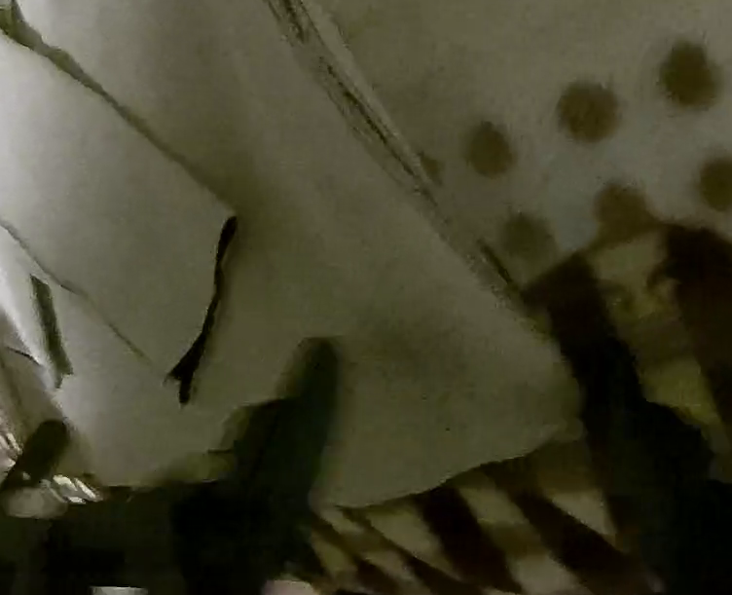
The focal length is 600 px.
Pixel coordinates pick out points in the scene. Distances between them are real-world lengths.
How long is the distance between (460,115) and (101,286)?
0.435ft

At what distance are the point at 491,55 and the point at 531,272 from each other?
4.0 centimetres

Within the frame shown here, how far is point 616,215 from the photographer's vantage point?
0.303 feet

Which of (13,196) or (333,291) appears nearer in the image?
(333,291)

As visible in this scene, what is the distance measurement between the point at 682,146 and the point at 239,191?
9.3 cm

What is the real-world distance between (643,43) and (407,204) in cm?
5.2

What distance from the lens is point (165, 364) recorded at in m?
0.181

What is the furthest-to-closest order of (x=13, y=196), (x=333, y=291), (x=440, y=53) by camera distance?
(x=13, y=196) → (x=333, y=291) → (x=440, y=53)

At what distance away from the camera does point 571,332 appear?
0.360 feet

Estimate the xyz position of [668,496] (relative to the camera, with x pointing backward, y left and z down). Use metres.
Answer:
(-0.082, -0.045, 0.033)

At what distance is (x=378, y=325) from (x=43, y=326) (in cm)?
15.9

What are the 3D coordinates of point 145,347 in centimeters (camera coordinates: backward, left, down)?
(-18.2, 7.0, 1.7)

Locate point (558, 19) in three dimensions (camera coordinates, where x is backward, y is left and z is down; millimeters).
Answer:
(-80, -28, -42)

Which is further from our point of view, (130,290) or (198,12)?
(130,290)

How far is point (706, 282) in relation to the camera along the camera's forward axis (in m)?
0.090

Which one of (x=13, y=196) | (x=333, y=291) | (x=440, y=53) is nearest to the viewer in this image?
(x=440, y=53)

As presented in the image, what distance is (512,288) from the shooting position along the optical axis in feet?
0.364

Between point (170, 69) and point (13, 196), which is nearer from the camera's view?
point (170, 69)

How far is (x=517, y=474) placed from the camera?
0.133 meters

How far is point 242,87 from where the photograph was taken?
0.117 meters

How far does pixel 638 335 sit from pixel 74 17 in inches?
6.06

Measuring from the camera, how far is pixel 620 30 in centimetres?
7.6

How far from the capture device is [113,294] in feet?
0.580
